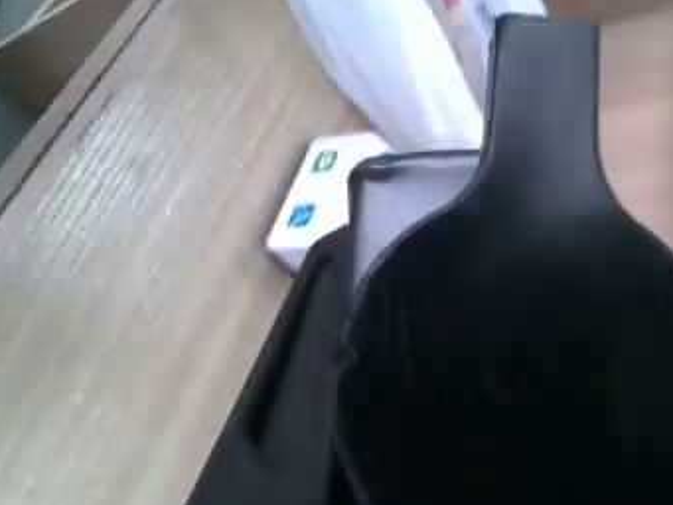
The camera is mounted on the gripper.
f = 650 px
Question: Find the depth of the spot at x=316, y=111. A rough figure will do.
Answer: About 473mm

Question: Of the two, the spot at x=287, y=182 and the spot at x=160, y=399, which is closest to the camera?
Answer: The spot at x=160, y=399

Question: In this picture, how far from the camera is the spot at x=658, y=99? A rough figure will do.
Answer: About 772mm

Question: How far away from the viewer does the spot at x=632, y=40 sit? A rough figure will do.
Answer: About 860mm

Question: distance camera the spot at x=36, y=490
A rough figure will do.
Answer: About 301mm

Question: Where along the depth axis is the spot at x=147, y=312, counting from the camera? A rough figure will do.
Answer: About 354mm

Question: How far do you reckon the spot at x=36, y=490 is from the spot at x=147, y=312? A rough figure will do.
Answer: About 99mm

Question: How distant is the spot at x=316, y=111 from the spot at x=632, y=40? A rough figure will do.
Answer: About 599mm

